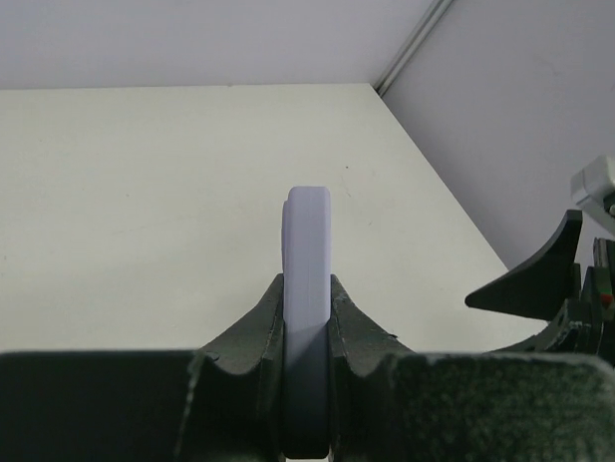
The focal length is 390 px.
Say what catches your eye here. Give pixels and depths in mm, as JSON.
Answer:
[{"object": "phone", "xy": [308, 241], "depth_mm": 106}]

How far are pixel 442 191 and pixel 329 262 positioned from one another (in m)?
0.823

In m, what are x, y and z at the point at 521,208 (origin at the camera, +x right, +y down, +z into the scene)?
(0.459, -0.049, 0.827)

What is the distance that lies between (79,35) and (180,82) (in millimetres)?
177

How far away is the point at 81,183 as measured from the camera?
1.676 ft

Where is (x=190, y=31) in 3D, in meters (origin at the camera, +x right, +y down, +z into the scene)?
(-0.179, -0.307, 0.604)

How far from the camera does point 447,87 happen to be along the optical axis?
89.1 centimetres

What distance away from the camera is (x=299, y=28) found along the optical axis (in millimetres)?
713

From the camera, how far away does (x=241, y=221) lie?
591mm

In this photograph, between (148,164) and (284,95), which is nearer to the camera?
(148,164)

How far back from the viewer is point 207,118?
674 millimetres

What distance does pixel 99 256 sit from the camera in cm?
47.1

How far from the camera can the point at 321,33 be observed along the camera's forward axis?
751mm

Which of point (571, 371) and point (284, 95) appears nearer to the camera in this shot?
point (571, 371)

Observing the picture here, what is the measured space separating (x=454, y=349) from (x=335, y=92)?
1.960ft

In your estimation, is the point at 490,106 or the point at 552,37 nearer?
the point at 552,37

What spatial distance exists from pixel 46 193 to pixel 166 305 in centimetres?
20.6

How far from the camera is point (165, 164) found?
1.921 ft
